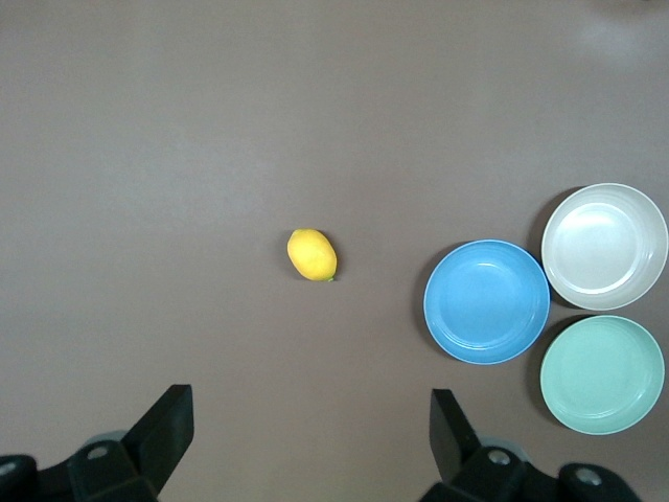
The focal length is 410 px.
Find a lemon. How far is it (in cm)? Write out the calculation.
Pixel: (312, 255)
Endpoints: (312, 229), (312, 279)
Apparent size = 279 − 229 = 50 px
True size ≈ 7.4 cm
Depth = focal length × true size ÷ apparent size = 410 × 7.4 ÷ 50 = 60.7 cm
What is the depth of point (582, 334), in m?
0.649
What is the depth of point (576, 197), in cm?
62.0
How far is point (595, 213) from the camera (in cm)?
63.1
